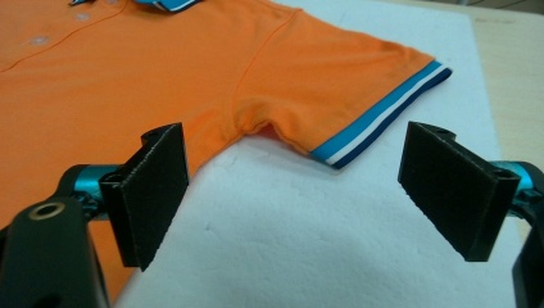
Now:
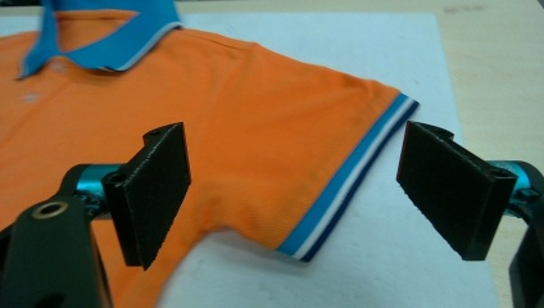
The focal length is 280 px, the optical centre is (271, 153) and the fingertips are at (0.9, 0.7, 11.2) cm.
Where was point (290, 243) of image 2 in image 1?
[326, 149]
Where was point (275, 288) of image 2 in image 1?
[306, 187]
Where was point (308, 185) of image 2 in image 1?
[345, 111]
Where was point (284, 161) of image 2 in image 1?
[322, 93]
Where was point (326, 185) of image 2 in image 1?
[361, 114]
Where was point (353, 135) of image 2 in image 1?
[388, 84]
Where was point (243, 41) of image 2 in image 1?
[288, 6]
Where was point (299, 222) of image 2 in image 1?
[336, 135]
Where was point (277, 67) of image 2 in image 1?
[319, 28]
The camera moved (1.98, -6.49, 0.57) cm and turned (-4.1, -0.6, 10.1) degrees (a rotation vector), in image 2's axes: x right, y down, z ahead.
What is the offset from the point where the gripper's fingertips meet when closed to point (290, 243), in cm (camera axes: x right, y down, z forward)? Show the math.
Match in image 1: (326, 149)
Lens distortion: small
With the camera's turn undone = (326, 149) rotated by (4.1, 0.6, -10.1) degrees = (326, 119)
Shift in y = 119 - 243 = -124 px
Pixels from centre = 119 - 153 = -34 px
Depth = (focal length × move down - pixels from centre × move ahead) / shift = (280 × (-6.49) - (-34) × 0.57) / (-124) = (-1817.2 - (-19.38)) / (-124) = -1797.82 / (-124) = 14.5 cm
Right of the camera = (x - centre x) × depth / focal length = (290 - 271) × 14.5 / 280 = 1.0 cm
Down from the camera = (y - centre y) × depth / focal length = (243 - 153) × 14.5 / 280 = 4.7 cm
From the fingertips = (right, down, depth) - fingertips = (1.0, 4.7, 14.5) - (0.9, 0.7, 11.2) = (0.1, 4.0, 3.3) cm
Would the fingertips close on that exact spot? no
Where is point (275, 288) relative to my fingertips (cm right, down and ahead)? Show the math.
Match in image 1: (306, 187)
Lens distortion: small
With the camera's turn undone = (306, 187) rotated by (4.1, 0.6, -10.1) degrees = (312, 160)
Shift in y = 160 - 288 = -128 px
Pixels from centre = 160 - 153 = 7 px
Depth = (focal length × move down - pixels from centre × move ahead) / shift = (280 × (-6.49) - 7 × 0.57) / (-128) = (-1817.2 - 3.99) / (-128) = -1821.19 / (-128) = 14.2 cm
Right of the camera = (x - centre x) × depth / focal length = (275 - 271) × 14.2 / 280 = 0.2 cm
Down from the camera = (y - centre y) × depth / focal length = (288 - 153) × 14.2 / 280 = 6.8 cm
From the fingertips = (right, down, depth) - fingertips = (0.2, 6.8, 14.2) - (0.9, 0.7, 11.2) = (-0.7, 6.1, 3.0) cm
Would the fingertips close on that exact spot? no
